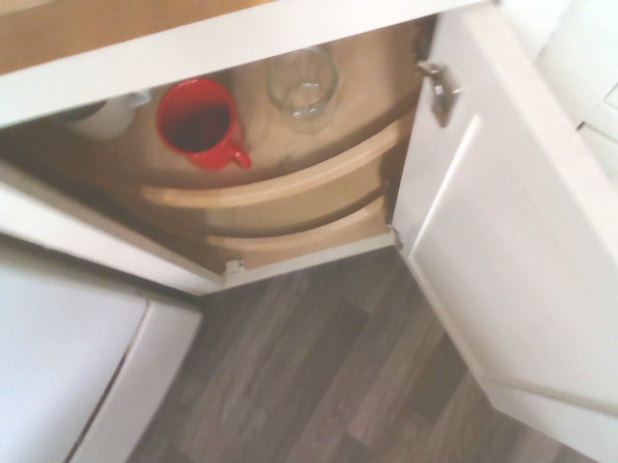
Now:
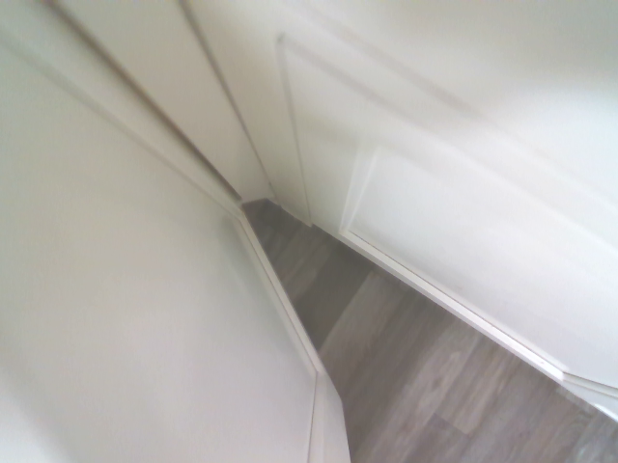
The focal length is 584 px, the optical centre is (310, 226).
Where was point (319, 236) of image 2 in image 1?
hidden
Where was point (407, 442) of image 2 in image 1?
[550, 440]
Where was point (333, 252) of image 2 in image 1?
hidden
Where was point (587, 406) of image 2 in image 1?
out of view
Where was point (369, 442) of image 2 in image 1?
[517, 440]
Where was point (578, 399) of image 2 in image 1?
out of view
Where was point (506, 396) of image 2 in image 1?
out of view
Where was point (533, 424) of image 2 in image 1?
out of view
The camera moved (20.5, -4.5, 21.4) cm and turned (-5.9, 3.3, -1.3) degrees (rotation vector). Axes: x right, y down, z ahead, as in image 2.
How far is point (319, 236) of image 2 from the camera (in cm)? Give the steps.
Same point in image 1: hidden, so can't triangulate
Depth ≈ 89.5 cm
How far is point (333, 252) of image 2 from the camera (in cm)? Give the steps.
Same point in image 1: hidden, so can't triangulate
Depth ≈ 89.0 cm
